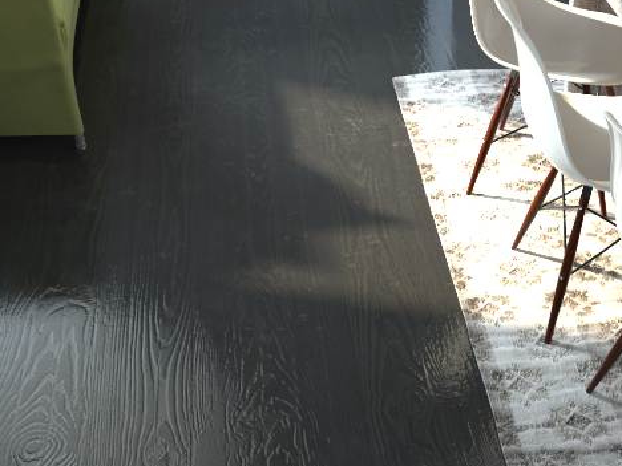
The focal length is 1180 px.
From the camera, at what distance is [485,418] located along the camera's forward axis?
2590mm

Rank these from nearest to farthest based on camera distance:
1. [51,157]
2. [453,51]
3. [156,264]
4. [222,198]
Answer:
[156,264] → [222,198] → [51,157] → [453,51]

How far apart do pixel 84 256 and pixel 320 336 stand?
724mm

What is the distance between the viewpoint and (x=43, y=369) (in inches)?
111

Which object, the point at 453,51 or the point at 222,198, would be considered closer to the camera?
the point at 222,198

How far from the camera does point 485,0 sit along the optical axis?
322 centimetres

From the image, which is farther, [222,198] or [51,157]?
[51,157]

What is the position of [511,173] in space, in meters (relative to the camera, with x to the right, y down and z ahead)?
(0.58, -0.17, 3.40)

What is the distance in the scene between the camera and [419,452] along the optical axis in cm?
252

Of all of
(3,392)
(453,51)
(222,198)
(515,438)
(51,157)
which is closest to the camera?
(515,438)

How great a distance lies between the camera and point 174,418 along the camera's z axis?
2.65 m

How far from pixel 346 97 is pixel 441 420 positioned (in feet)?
5.00

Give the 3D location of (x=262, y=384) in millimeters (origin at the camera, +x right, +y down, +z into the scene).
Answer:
(-108, 343, 2728)

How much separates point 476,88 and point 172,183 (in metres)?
1.07

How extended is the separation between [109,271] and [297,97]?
1034mm

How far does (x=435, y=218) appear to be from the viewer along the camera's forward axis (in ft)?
10.6

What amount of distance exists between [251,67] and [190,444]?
70.6 inches

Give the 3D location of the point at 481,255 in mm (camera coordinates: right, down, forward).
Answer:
(449, 60, 3082)

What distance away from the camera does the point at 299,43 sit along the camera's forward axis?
420 cm

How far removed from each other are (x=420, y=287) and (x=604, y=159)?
588 millimetres

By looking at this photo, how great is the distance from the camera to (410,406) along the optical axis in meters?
2.64

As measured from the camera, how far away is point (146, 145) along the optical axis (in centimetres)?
365

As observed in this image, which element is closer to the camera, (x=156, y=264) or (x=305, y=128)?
(x=156, y=264)
